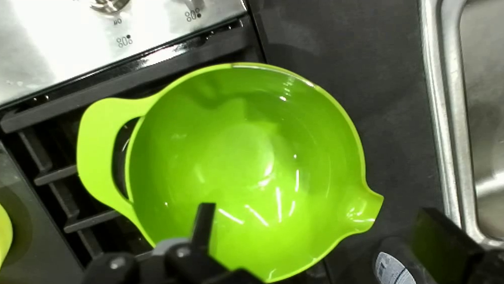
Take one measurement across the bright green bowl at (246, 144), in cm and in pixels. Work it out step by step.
Physical size ≈ 19.4 cm
Edge pixels: (120, 212), (358, 137)
Size in the image = sqrt((358 - 120)^2 + (212 - 137)^2) = 250 px
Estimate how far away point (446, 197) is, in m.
0.519
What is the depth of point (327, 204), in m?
0.332
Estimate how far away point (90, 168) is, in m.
0.290
